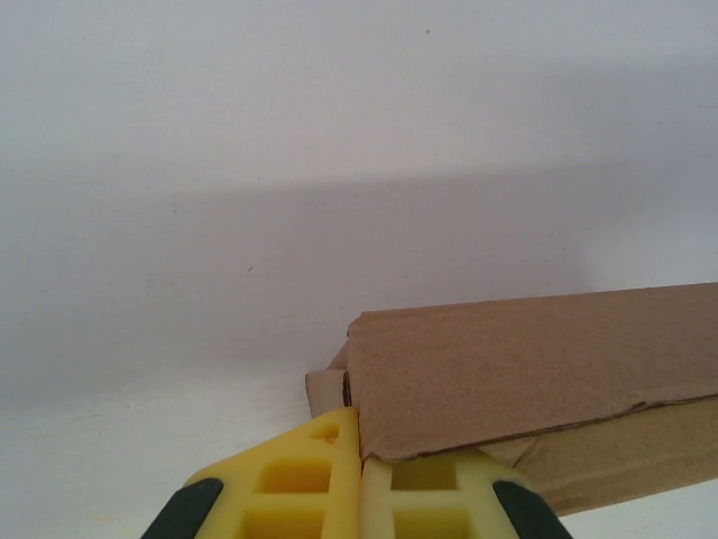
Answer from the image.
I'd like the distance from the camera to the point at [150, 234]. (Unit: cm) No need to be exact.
Somewhere near 18 centimeters.
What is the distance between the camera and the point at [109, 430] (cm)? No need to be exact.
It's 17 centimeters away.
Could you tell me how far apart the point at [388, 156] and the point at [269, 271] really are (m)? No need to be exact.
About 0.08 meters apart.
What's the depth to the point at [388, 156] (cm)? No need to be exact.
Maybe 21 centimeters.
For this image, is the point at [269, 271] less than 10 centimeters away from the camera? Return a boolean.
False
